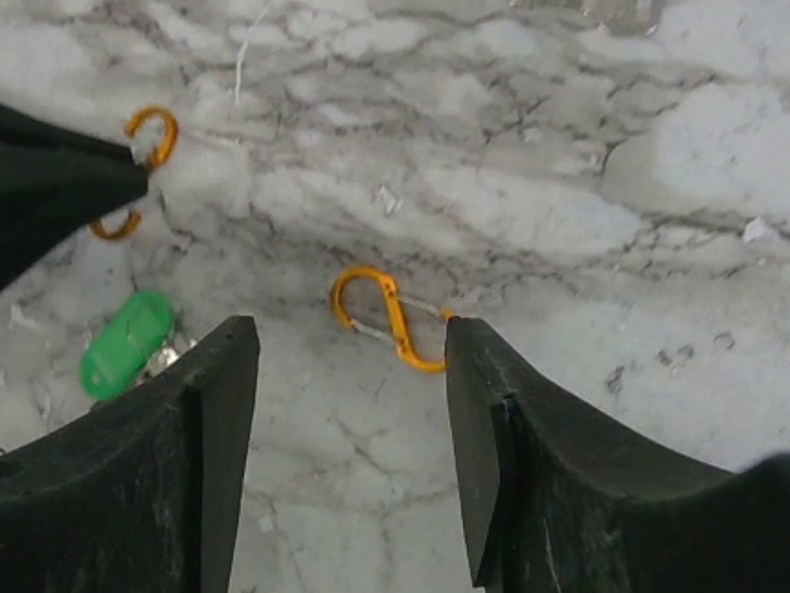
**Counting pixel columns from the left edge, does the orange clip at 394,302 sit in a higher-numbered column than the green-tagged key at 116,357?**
yes

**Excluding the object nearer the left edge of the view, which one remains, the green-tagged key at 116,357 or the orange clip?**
the orange clip

